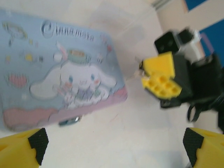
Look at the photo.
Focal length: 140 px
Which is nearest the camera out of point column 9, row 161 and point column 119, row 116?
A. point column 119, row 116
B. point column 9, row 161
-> B
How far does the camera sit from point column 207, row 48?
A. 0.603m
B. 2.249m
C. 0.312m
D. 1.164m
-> A
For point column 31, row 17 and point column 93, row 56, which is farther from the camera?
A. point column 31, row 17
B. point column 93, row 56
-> B
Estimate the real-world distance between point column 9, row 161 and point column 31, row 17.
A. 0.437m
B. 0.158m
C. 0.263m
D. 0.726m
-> B
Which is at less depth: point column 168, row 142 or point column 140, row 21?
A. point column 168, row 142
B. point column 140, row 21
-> A
